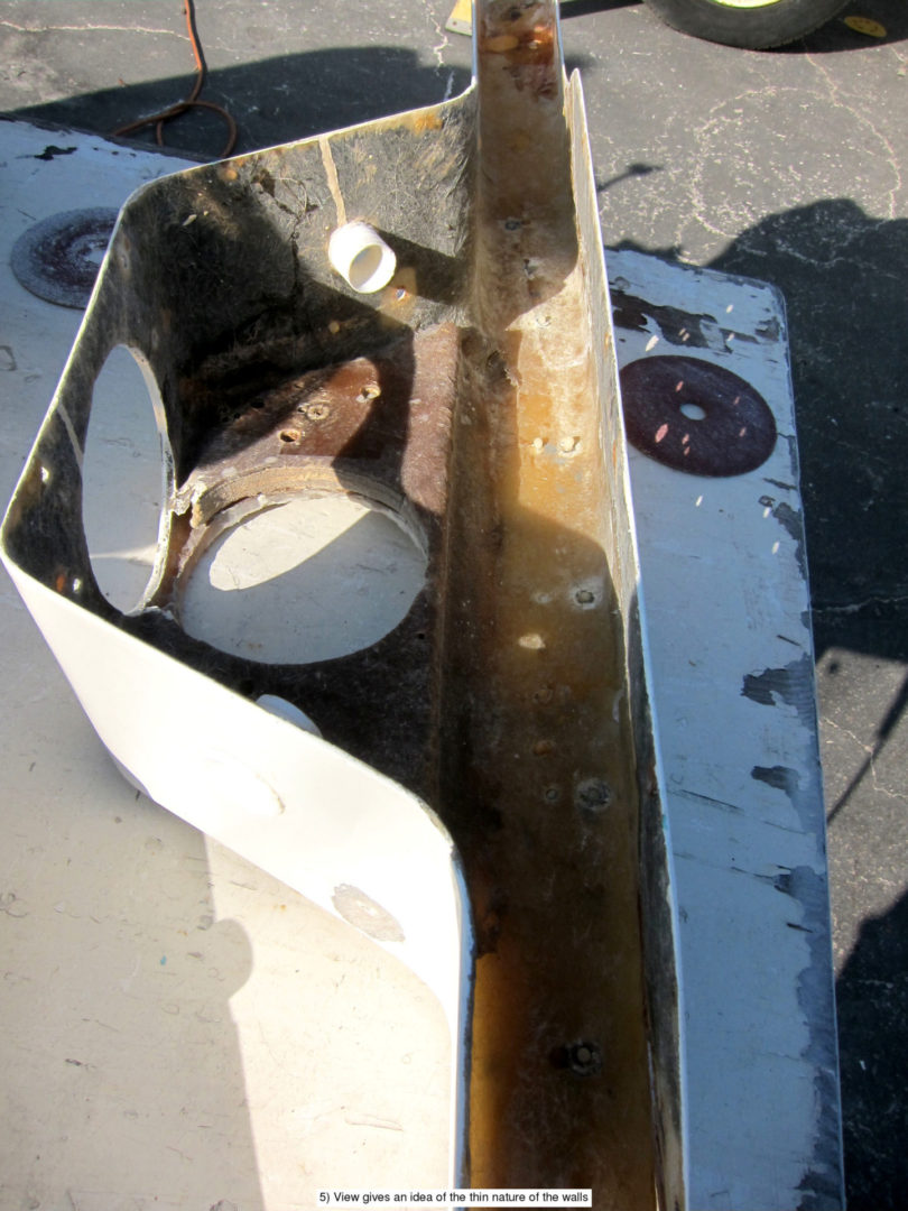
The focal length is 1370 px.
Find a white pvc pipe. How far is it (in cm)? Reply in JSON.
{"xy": [361, 257], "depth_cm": 92.4}
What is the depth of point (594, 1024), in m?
0.736
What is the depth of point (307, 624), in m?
0.863
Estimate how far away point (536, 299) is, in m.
1.063
